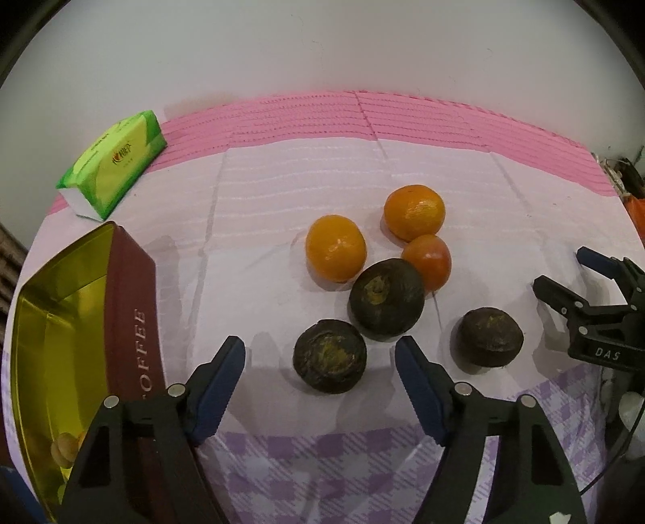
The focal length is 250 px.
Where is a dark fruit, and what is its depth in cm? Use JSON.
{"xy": [330, 353], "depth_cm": 10.8}
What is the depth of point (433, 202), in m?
0.137
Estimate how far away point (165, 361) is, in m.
0.125
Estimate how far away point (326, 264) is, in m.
0.128
